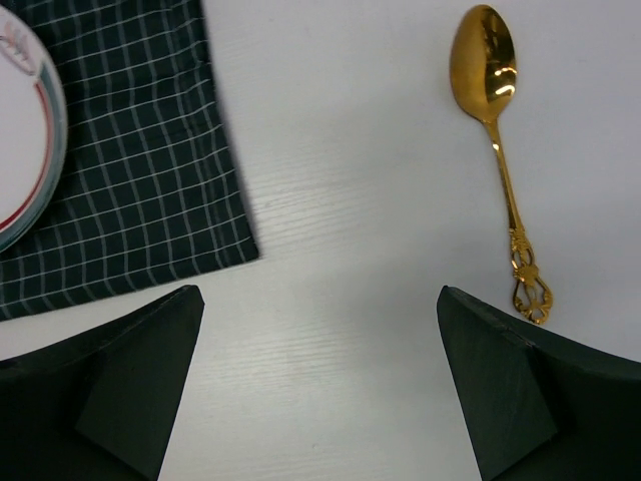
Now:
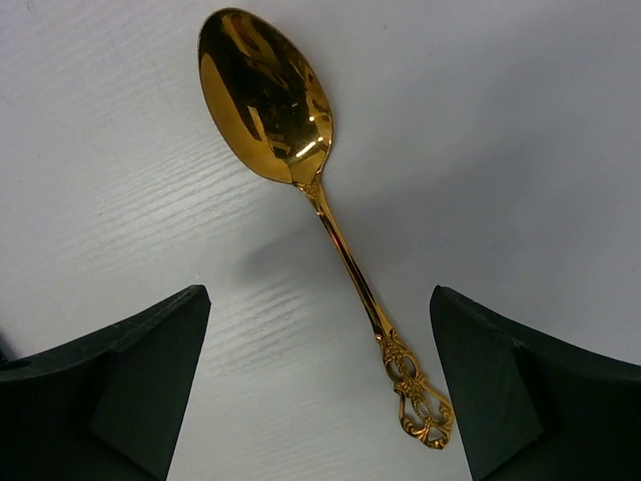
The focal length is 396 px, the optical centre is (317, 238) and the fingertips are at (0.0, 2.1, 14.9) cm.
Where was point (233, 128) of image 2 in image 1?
[466, 64]
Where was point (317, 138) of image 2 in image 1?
[510, 85]
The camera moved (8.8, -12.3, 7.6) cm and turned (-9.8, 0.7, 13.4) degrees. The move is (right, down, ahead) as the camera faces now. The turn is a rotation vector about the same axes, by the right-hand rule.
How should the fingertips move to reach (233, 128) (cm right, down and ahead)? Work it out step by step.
Same point in image 1: (466, 64)
Lens distortion: small
Without the rotation = (466, 64) rotated by (9.8, -0.7, -13.4) degrees = (419, -57)
Shift in x = 419 - 233 = 186 px
Pixels from centre = 419 - 317 = 102 px
Depth = (focal length * move right - pixels from centre * move ahead) / shift = (396 * 8.8 - 102 * 7.6) / 186 = (3484.8 - 775.2) / 186 = 2709.6 / 186 = 14.6 cm
Right of the camera = (x - centre x) * depth / focal length = (233 - 317) * 14.6 / 396 = -3.1 cm
Down from the camera = (y - centre y) * depth / focal length = (128 - 238) * 14.6 / 396 = -4.1 cm
Offset = (right, down, depth) - fingertips = (-3.1, -4.1, 14.6) - (0.0, 2.1, 14.9) = (-3.1, -6.2, -0.3) cm
If I closed now, would that point be between the fingertips? no
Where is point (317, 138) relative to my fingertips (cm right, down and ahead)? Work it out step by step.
Same point in image 1: (510, 85)
Lens distortion: small
Without the rotation = (510, 85) rotated by (9.8, -0.7, -13.4) degrees = (470, -43)
Shift in y = -43 - 138 = -181 px
Pixels from centre = -43 - 238 = -281 px
Depth = (focal length * move down - pixels from centre * move ahead) / shift = (396 * (-12.3) - (-281) * 7.6) / (-181) = (-4870.8 - (-2135.6)) / (-181) = -2735.2 / (-181) = 15.1 cm
Right of the camera = (x - centre x) * depth / focal length = (317 - 317) * 15.1 / 396 = 0.0 cm
Down from the camera = (y - centre y) * depth / focal length = (138 - 238) * 15.1 / 396 = -3.8 cm
Offset = (right, down, depth) - fingertips = (0.0, -3.8, 15.1) - (0.0, 2.1, 14.9) = (0.0, -5.9, 0.2) cm
If I closed now, would that point be between the fingertips? no
